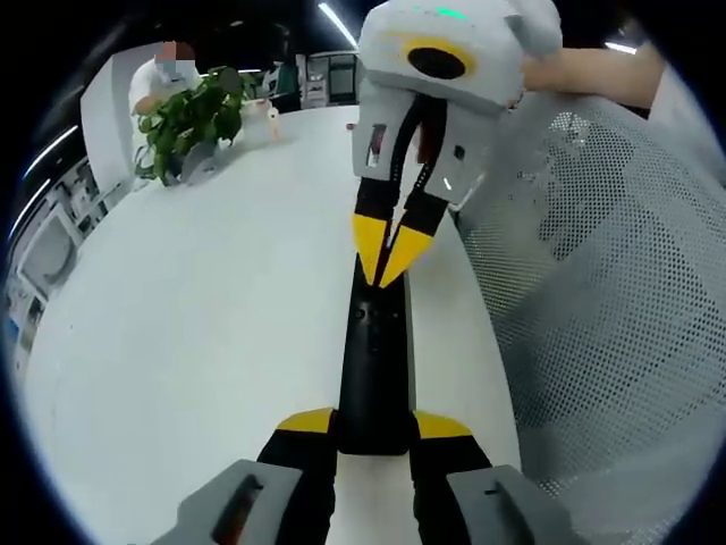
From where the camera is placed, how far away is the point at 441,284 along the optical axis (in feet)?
0.63

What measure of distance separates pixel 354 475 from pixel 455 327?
119 mm

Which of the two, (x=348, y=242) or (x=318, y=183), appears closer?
(x=348, y=242)

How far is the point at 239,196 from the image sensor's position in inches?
12.00

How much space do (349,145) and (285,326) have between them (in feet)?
1.45

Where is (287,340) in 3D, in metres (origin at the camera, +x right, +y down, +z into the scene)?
(-0.062, 0.035, 0.158)

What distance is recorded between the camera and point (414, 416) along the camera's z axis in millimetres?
100

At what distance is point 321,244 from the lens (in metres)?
0.22

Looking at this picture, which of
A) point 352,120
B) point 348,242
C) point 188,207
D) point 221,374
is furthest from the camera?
point 352,120

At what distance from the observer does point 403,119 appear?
109 millimetres

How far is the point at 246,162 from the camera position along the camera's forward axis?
419 mm

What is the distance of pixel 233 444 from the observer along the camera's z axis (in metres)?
0.11

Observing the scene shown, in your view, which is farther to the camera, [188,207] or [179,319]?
[188,207]

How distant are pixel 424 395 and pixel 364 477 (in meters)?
0.06

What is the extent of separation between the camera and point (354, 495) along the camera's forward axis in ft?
0.31

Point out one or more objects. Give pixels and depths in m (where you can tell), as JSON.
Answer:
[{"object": "leafy green potted plant", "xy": [186, 119]}, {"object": "white round table", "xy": [204, 329], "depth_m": 0.159}, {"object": "long black plastic remote control", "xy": [374, 363], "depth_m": 0.130}]

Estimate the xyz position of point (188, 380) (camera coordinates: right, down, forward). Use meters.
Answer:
(-0.139, 0.067, 0.129)

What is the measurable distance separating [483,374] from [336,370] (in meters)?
0.10
